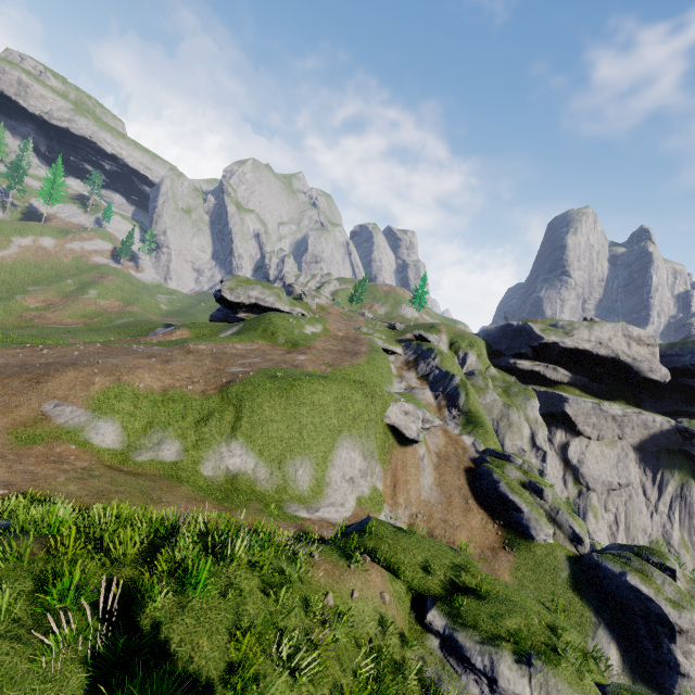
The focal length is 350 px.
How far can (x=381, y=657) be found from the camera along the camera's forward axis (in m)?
9.09

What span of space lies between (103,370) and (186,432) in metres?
5.99

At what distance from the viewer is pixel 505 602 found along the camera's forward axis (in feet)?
38.7

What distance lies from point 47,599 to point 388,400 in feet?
70.0

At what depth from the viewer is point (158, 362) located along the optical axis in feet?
78.4

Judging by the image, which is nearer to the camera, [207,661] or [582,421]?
[207,661]

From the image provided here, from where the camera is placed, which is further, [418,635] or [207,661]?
[418,635]

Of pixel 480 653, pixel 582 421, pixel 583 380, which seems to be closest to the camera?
pixel 480 653

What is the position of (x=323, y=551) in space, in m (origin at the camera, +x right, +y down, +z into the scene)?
(-0.80, 6.63, 11.31)

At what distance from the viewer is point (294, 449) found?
2112 centimetres

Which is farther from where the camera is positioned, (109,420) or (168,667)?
(109,420)

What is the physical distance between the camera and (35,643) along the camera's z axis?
5523 millimetres

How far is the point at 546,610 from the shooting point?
1243cm

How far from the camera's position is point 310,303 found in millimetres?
60469

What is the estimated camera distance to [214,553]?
835cm

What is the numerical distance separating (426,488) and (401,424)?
5.18 m

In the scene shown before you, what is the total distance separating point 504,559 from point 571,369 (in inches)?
1793

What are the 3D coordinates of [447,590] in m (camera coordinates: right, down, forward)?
(3.52, 8.50, 12.17)

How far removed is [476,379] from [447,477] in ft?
86.0

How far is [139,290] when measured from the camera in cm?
7950

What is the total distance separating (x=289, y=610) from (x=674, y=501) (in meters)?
63.3

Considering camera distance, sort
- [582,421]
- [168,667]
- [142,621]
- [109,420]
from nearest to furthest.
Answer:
1. [168,667]
2. [142,621]
3. [109,420]
4. [582,421]

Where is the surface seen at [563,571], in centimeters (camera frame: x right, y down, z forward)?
(1324, 1377, 2134)
